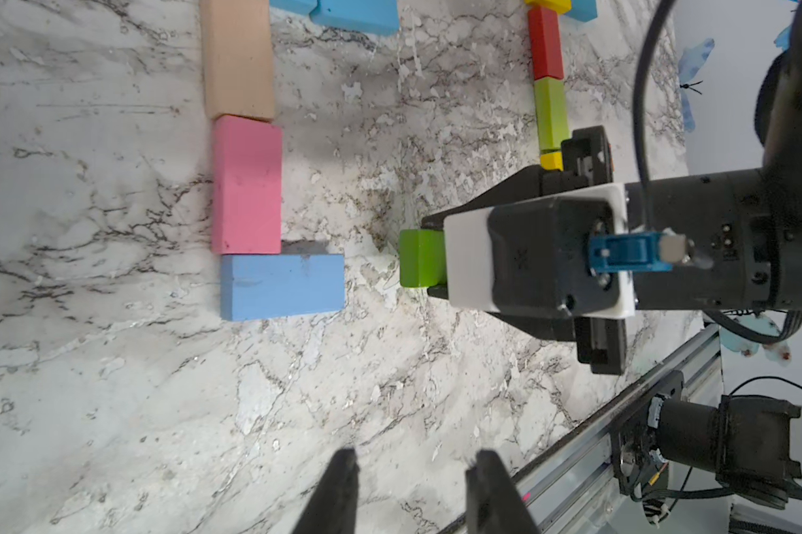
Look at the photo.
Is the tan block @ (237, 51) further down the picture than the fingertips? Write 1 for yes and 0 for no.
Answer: 0.
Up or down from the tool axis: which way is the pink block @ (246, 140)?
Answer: Up.
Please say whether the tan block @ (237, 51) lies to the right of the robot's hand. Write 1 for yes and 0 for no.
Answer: 0
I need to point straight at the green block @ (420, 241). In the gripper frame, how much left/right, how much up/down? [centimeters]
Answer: 0.5 cm right; 2.7 cm down.
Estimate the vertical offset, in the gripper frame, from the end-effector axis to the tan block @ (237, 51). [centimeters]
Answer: 6.0 cm up.
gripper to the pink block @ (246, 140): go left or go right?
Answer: Left.
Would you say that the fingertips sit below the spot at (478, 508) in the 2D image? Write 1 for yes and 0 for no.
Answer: 0.
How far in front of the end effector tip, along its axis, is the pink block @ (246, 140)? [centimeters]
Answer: About 13.8 cm.
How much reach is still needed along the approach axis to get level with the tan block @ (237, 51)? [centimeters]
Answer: About 16.0 cm.
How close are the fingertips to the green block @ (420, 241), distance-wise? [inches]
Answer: About 5.6 in.
